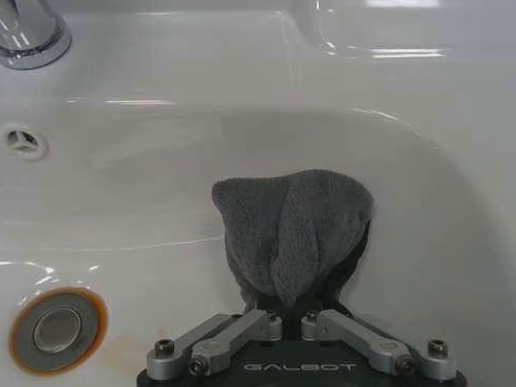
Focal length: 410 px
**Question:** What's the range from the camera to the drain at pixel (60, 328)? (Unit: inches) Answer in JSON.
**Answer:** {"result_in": 12}

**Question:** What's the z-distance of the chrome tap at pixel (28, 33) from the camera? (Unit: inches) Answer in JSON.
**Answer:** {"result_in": 10}

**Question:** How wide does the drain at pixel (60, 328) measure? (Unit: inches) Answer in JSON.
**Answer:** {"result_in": 3}

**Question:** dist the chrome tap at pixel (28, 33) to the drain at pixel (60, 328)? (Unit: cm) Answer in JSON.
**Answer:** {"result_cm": 20}

